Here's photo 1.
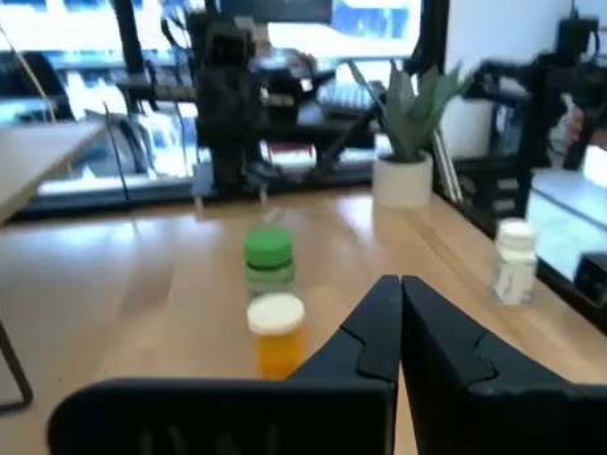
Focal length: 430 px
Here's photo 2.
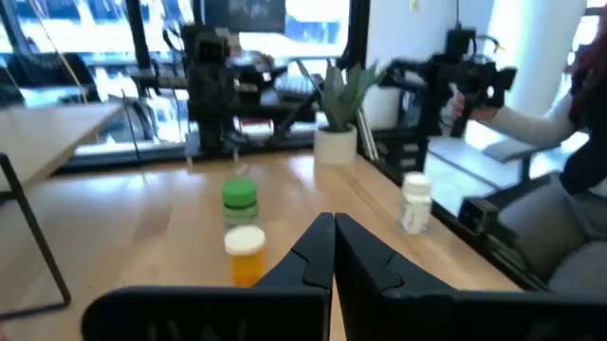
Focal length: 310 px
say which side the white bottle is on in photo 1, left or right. right
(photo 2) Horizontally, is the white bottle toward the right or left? right
